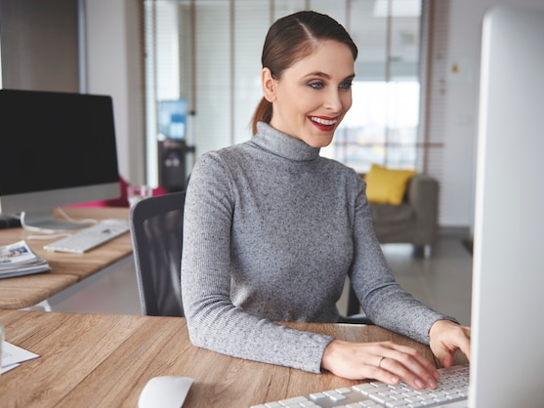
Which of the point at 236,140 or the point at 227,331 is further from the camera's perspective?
the point at 236,140

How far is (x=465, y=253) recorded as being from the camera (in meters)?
5.51

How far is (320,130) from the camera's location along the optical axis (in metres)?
1.37

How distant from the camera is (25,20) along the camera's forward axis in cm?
475

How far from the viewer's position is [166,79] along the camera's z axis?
266 inches

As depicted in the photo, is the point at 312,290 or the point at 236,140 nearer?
the point at 312,290

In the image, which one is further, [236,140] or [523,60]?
[236,140]

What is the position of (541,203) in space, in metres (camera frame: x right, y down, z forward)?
(0.25, 0.00, 0.56)

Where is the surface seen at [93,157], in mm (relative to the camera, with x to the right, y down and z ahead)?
(-732, -190, 2526)

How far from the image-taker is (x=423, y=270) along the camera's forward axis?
485cm

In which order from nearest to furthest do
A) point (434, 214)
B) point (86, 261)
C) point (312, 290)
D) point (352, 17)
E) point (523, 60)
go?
point (523, 60)
point (312, 290)
point (86, 261)
point (434, 214)
point (352, 17)

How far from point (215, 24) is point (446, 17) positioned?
2419 millimetres

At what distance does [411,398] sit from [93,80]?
5445 millimetres

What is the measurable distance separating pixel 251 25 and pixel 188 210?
5.68 m

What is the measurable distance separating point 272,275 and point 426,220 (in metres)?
4.15

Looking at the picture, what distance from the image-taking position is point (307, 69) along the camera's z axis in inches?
52.5

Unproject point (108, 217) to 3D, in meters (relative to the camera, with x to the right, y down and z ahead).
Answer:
(-0.71, 0.06, 2.70)

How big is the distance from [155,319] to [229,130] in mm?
5727

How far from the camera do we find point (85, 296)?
3.09 m

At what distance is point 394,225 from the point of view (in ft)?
17.5

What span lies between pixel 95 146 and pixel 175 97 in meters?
4.38

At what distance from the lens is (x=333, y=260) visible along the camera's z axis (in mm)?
1410

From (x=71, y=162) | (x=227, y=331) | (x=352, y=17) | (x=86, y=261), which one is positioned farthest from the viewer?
(x=352, y=17)
